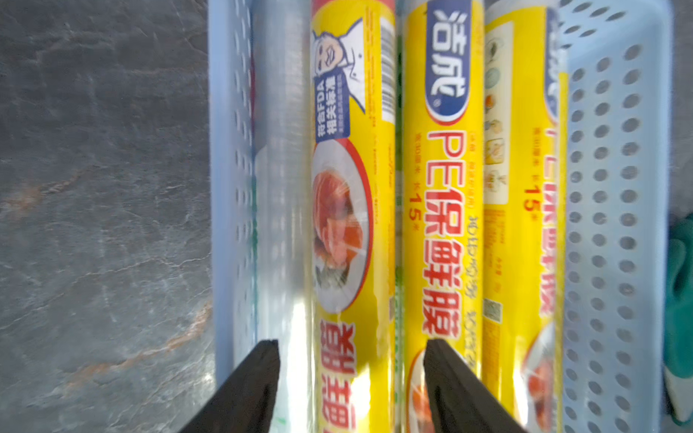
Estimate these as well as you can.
1. how far apart point [265, 70] and point [69, 422]
[meters] No need to be exact.
0.22 meters
2. how far point [596, 24] from point [428, 66]
[meters] No need to be exact.
0.14 meters
3. In this picture, how far from the camera is point [69, 422] in meters? No need to be exact.
0.15 meters
4. What distance is point [596, 24] from the camera at in meters? No need to be exact.
0.16 meters
5. What is the direct line distance between point [113, 144] and point [390, 164] in meters? No need to be exact.
0.16 meters
6. Find the depth of point [428, 66]. [meters] No need to be exact.
0.12 meters
7. How far is point [113, 144] from where the picture was taken in meters? No need to be exact.
0.15 meters
